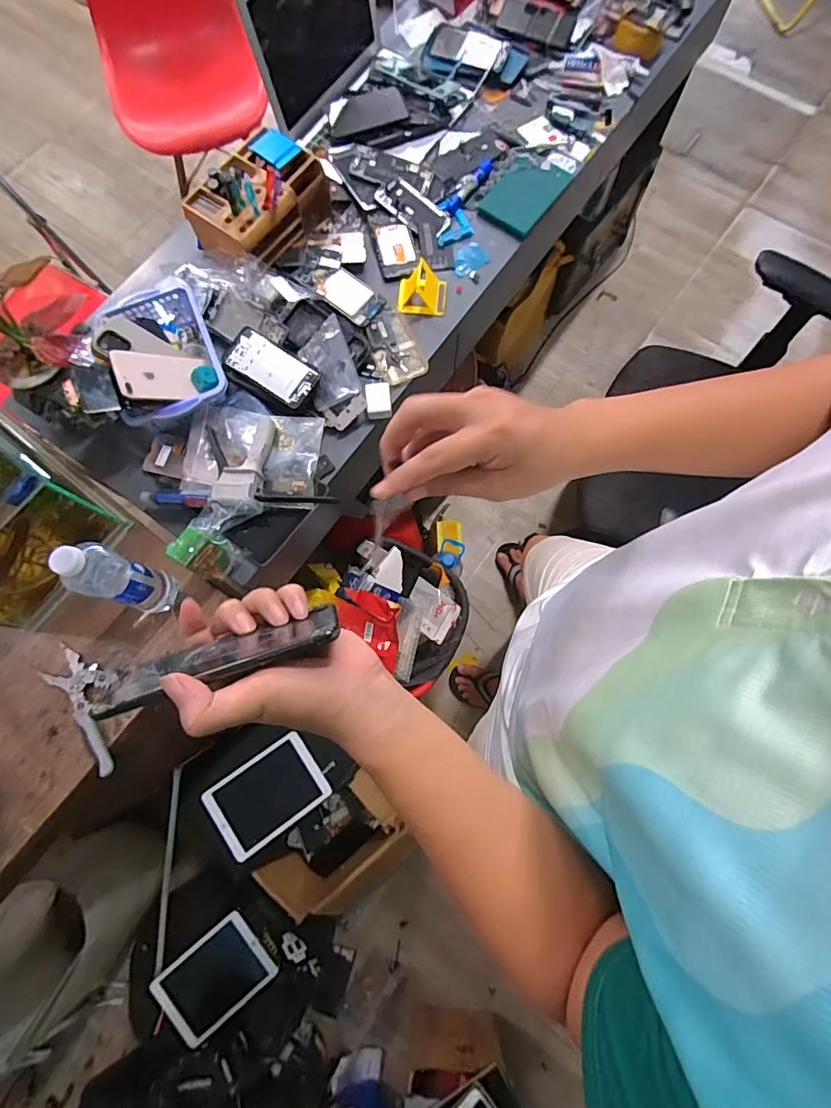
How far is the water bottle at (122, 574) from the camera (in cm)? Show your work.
Opposite edges: (49, 556), (181, 600)
True span parallel to the image plane ≈ 17.9 cm
Span in pixels = √((181 - 49)² + (600 - 556)²) = 139 px
Focal length ≈ 490 px
Distance = focal length · true span / span in pixels = 490 · 17.9 / 139 = 63.1 cm
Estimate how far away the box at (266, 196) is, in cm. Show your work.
Opposite edges: (202, 249), (315, 155)
True span parallel to the image plane ≈ 24.9 cm
Span in pixels = √((315 - 202)² + (249 - 155)²) = 147 px
Distance = focal length · true span / span in pixels = 490 · 24.9 / 147 = 83.0 cm
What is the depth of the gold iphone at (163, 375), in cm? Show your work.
Opposite edges: (111, 370), (216, 378)
True span parallel to the image plane ≈ 16.0 cm
Span in pixels = √((216 - 111)² + (378 - 370)²) = 105 px
Distance = focal length · true span / span in pixels = 490 · 16.0 / 105 = 74.7 cm
